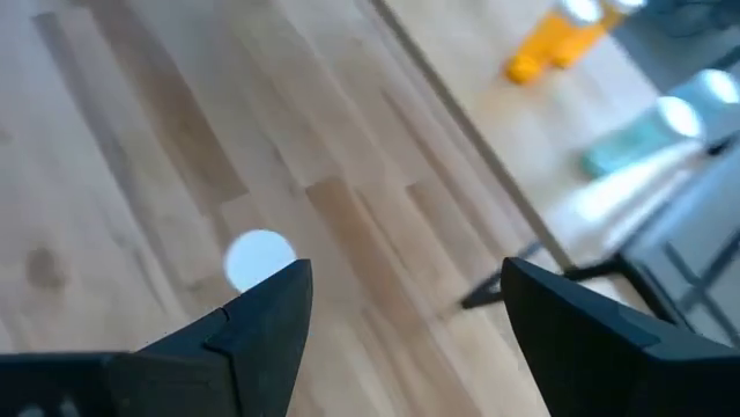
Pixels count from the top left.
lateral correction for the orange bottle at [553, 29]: Right
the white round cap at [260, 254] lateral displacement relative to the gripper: Left by 8.9 cm
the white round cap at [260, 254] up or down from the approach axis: Down
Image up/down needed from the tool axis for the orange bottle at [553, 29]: Up
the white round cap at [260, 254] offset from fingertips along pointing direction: 13.0 cm
